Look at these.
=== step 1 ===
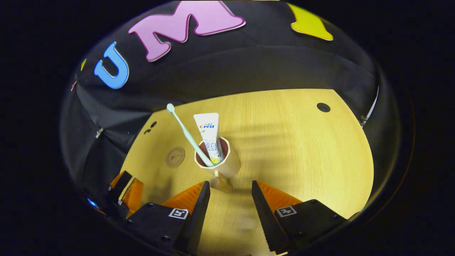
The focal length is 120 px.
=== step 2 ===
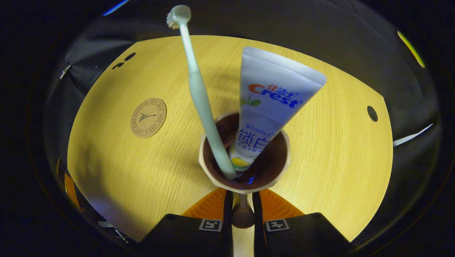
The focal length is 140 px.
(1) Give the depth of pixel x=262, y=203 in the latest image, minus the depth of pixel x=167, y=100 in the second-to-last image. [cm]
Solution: -45.8
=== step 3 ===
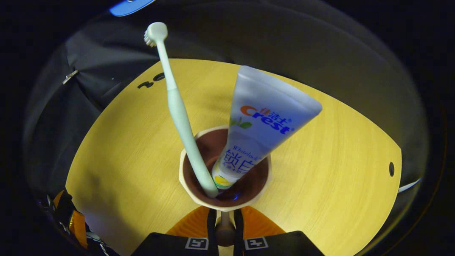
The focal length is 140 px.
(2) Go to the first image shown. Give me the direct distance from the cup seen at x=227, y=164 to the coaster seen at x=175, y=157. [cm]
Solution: 25.3
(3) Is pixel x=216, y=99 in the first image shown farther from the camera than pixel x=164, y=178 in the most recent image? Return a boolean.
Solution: true
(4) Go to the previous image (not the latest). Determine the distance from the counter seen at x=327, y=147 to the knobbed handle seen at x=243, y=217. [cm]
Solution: 20.4
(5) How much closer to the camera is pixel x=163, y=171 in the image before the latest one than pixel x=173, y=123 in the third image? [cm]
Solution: 9.9
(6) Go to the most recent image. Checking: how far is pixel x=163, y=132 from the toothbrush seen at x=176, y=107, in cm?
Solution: 22.6
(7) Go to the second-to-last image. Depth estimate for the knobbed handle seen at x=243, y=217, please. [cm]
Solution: 9.2
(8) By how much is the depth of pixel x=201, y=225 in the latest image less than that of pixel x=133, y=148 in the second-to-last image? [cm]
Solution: 13.8
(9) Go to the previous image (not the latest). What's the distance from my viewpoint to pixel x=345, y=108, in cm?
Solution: 21.7
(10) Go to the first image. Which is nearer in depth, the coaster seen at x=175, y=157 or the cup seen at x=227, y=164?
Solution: cup
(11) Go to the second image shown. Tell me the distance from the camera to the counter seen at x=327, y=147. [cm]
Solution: 19.0
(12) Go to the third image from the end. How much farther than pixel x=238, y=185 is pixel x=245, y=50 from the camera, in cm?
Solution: 3.8
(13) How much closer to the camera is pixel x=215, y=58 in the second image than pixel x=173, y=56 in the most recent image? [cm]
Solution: 19.0
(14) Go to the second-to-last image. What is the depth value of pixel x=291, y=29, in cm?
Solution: 21.5
